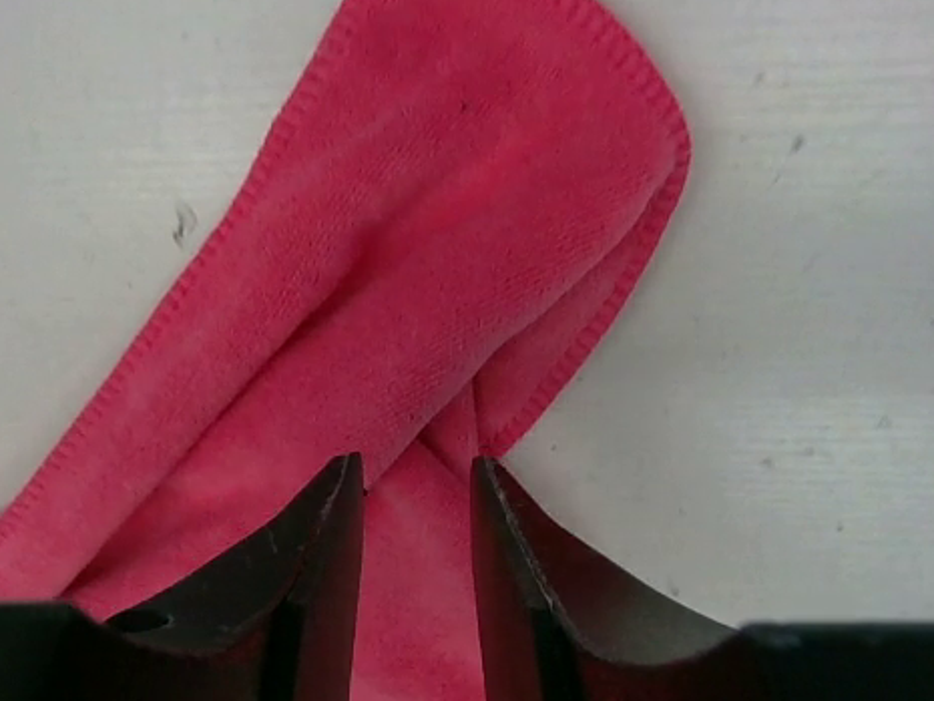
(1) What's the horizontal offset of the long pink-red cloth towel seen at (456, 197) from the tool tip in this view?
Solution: right 0.009 metres
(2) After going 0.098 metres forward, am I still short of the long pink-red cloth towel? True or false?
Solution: false
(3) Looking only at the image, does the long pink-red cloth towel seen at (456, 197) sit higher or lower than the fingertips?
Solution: higher
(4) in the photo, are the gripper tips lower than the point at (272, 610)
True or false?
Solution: false
